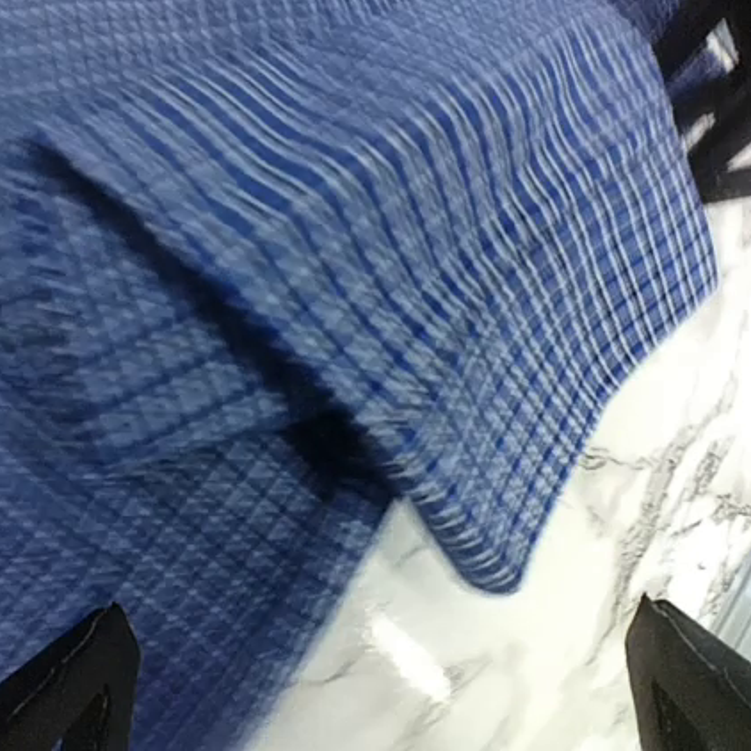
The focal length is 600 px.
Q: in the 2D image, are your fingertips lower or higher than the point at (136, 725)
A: Higher.
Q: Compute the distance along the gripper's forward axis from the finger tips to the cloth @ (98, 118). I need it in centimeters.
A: Approx. 6.0 cm.
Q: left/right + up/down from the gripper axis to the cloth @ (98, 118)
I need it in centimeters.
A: Left: 6.0 cm, up: 8.2 cm.
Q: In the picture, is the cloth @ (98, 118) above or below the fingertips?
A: Above.
